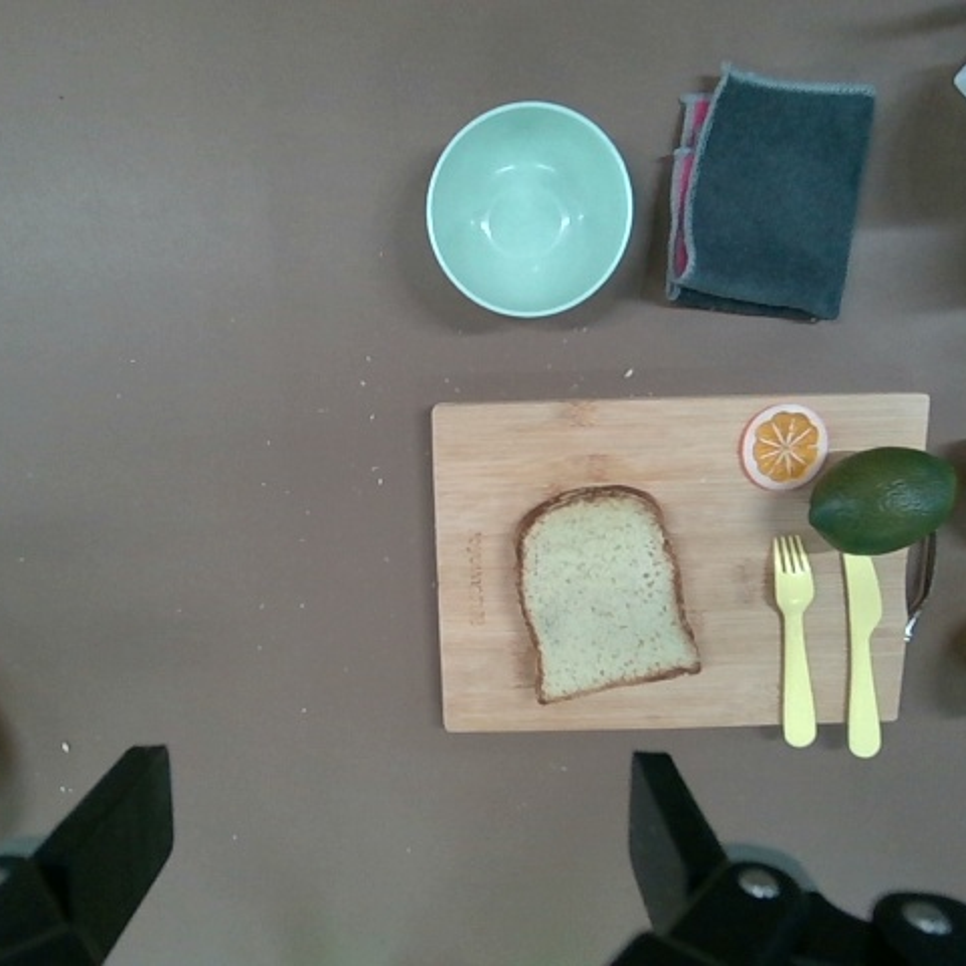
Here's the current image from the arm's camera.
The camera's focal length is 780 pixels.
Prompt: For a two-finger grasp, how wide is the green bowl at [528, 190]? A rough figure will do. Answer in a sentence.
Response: The green bowl at [528, 190] measures 12 cm across.

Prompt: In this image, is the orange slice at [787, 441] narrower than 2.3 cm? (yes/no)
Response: No.

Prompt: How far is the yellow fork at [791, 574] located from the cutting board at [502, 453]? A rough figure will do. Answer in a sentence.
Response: The distance separating the yellow fork at [791, 574] and the cutting board at [502, 453] is roughly 21 cm.

